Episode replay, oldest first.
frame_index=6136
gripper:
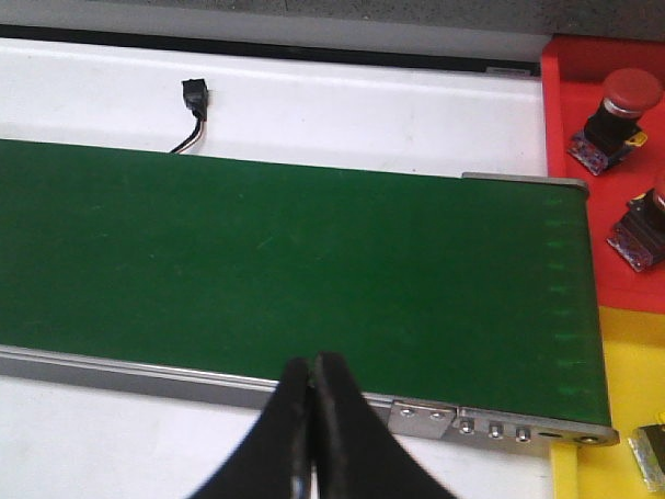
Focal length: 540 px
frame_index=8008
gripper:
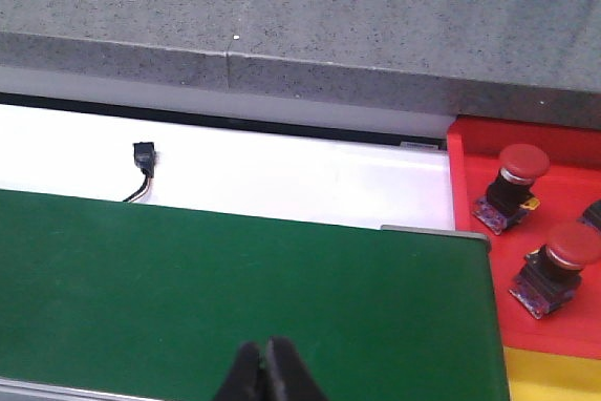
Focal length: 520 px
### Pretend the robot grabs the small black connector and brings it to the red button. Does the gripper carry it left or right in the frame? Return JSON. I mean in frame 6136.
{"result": "right"}

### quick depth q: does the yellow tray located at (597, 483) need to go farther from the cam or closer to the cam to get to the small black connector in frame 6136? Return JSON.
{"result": "farther"}

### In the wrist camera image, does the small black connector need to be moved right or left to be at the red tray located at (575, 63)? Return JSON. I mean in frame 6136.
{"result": "right"}

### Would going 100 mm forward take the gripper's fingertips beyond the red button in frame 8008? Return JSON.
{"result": false}

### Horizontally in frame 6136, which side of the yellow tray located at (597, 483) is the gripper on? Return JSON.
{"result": "left"}

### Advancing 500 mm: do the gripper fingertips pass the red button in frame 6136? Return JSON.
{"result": true}

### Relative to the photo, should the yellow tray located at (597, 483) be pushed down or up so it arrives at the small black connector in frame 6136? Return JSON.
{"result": "up"}

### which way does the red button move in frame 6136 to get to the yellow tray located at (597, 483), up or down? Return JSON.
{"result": "down"}

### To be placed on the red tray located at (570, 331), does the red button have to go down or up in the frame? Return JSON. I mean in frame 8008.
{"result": "down"}

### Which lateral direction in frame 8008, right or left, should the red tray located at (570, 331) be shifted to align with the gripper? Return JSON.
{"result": "left"}

